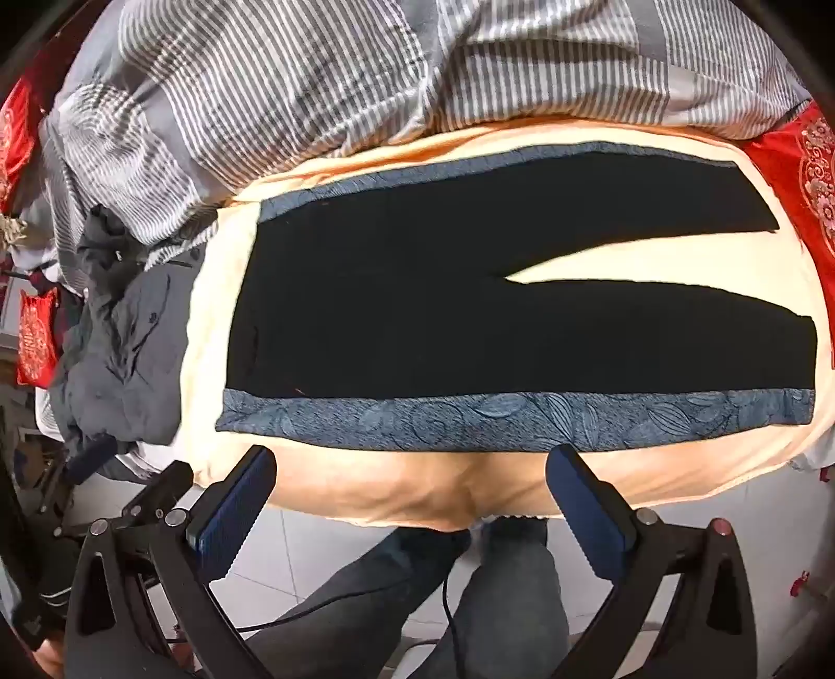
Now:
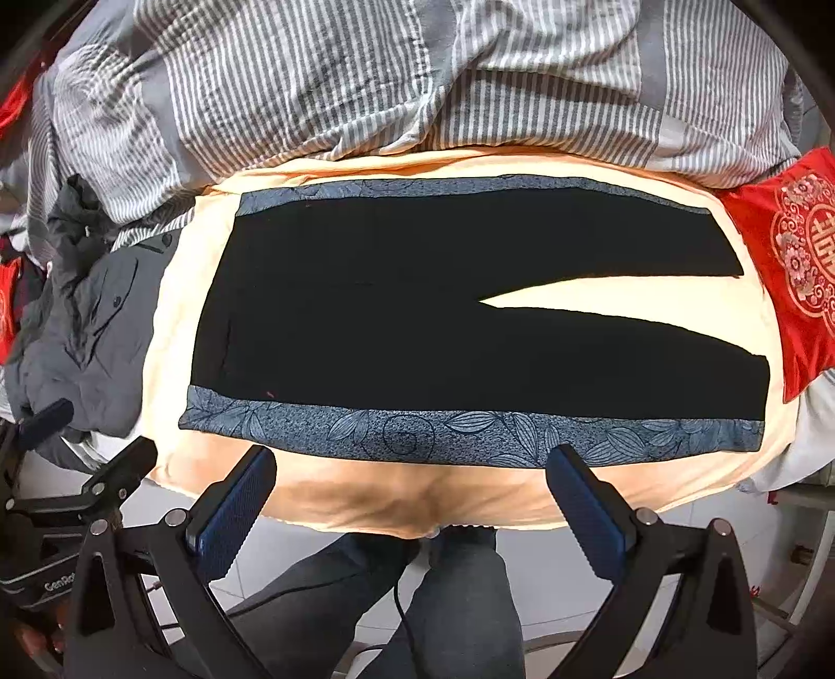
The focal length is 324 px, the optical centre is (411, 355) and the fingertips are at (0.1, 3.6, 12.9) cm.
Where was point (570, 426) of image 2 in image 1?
[609, 405]
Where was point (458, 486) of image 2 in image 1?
[493, 474]
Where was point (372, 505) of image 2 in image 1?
[406, 497]
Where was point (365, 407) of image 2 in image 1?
[390, 397]
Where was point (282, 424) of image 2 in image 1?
[312, 420]
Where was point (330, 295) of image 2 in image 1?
[351, 289]
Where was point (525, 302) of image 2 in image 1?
[552, 275]
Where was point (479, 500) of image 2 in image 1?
[517, 488]
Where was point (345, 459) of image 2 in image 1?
[375, 451]
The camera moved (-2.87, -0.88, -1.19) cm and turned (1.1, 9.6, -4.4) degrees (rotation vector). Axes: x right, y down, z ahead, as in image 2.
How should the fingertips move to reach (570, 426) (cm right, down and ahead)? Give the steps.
In image 1: (609, 405)
Lens distortion: too large to triangulate
Depth ≈ 29.8 cm
Right of the camera ≈ 16.4 cm
Down from the camera ≈ 7.3 cm
From the fingertips = (right, down, depth) - fingertips = (16.4, 7.3, 29.8) - (0.1, 3.6, 12.9) = (16.3, 3.7, 16.9) cm
Would closing now pinch that exact spot? no
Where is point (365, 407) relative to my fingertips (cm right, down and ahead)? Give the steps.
In image 1: (390, 397)
Lens distortion: small
With the camera's turn undone = (390, 397) rotated by (-1.1, -9.6, 4.4) degrees = (331, 401)
Parallax in x = 331 - 365 = -34 px
Pixels from centre = 331 - 411 = -80 px
Depth = (focal length * move right - pixels from centre * move ahead) / parallax = (324 * (-2.87) - (-80) * (-1.19)) / (-34) = (-929.88 - 95.2) / (-34) = -1025.08 / (-34) = 30.1 cm
Right of the camera = (x - centre x) * depth / focal length = (365 - 411) * 30.1 / 324 = -4.3 cm
Down from the camera = (y - centre y) * depth / focal length = (407 - 355) * 30.1 / 324 = 4.8 cm
From the fingertips = (right, down, depth) - fingertips = (-4.3, 4.8, 30.1) - (0.1, 3.6, 12.9) = (-4.4, 1.2, 17.2) cm
Would closing now pinch that exact spot? no
